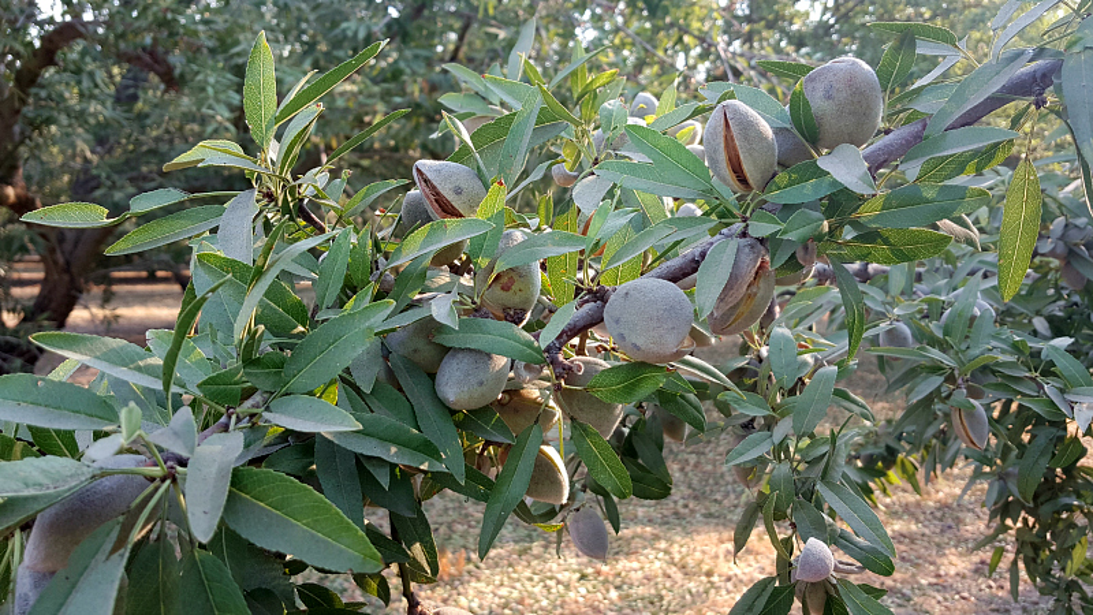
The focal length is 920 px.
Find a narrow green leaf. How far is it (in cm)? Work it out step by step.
Pixel: (295, 522)
Endpoints: (231, 488), (381, 567)
Size in pixels = √((381 - 231)² + (567 - 488)²) = 170 px
Physical size ≈ 4.8 cm
Distance from the camera = focal length · physical size / size in pixels = 920 · 4.8 / 170 = 26.0 cm
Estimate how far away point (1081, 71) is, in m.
0.329
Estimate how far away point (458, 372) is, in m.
0.330
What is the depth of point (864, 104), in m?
0.358
